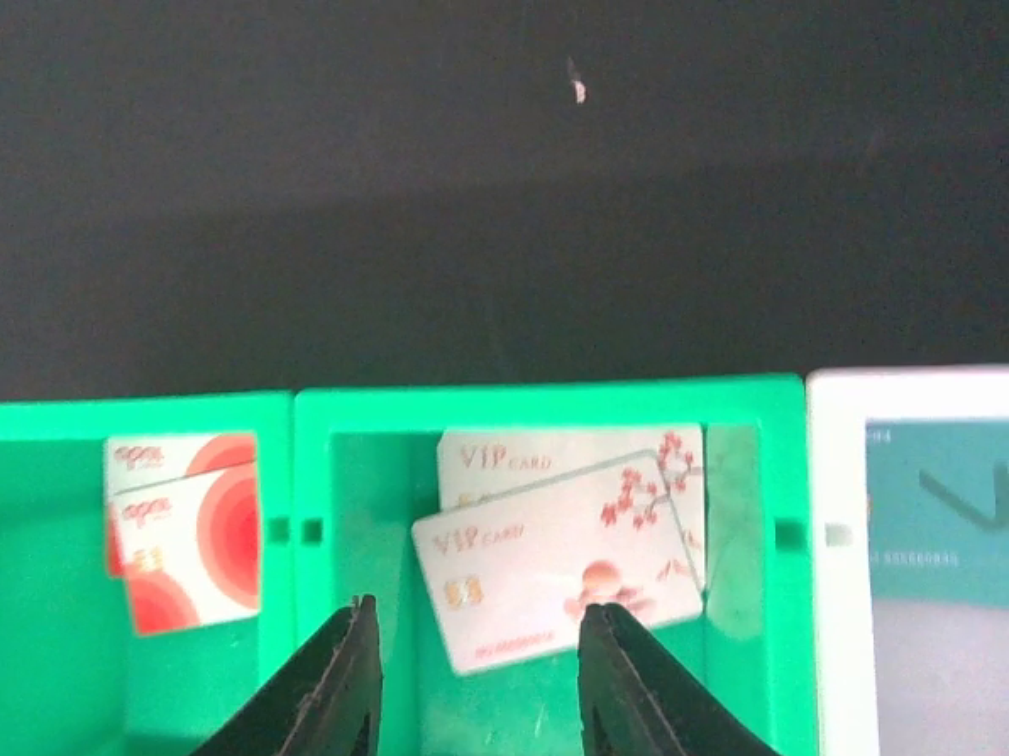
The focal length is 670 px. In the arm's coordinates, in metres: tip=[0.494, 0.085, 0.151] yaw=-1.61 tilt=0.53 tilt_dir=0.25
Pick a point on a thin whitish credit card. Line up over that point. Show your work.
Thin whitish credit card: at (518, 562)
Where the gripper would land: (541, 526)
Gap right in the picture ≈ -0.009 m
Gap up in the picture ≈ -0.012 m
Picture right, in the arm's axes = (cos(yaw), sin(yaw)) = (cos(-1.61), sin(-1.61)) = (-0.039, -0.999)
Picture up, in the arm's axes = (-sin(yaw), cos(yaw)) = (0.999, -0.039)
Move = gap right · picture right + gap up · picture up = -0.009 · (-0.039, -0.999) + (-0.012) · (0.999, -0.039) = (-0.012, 0.009) m
New position = tip + move = (0.494, 0.085) + (-0.012, 0.009) = (0.482, 0.094) m
Distance to move = √((-0.012)² + 0.009²) = 0.015 m
Already lined up (within 0.02 m)? 0.015 < 0.02, so yes
